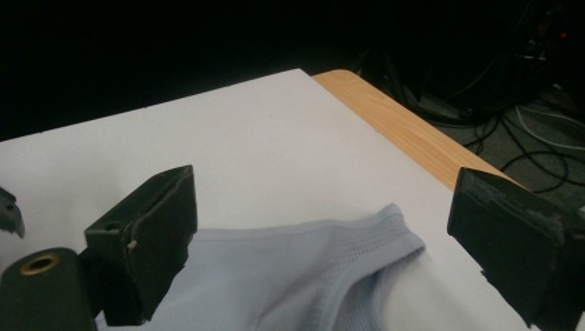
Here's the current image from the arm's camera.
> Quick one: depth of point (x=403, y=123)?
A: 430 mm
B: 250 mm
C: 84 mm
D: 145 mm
A
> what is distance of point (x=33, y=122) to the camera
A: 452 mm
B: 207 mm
A
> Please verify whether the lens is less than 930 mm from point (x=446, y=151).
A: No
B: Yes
B
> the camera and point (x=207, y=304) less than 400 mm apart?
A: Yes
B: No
A
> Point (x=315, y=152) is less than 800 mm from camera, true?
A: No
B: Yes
B
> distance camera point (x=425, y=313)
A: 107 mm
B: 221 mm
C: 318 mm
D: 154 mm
B
